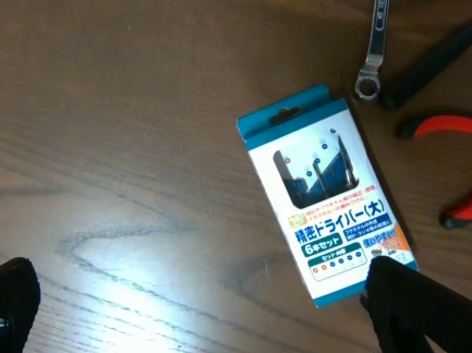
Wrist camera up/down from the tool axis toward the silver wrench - up
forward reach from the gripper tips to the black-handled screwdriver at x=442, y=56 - 19.0 cm
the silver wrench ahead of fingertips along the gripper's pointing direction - 19.3 cm
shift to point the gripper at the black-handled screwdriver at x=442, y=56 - right: 17.7 cm; up: 3.2 cm
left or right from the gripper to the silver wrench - right
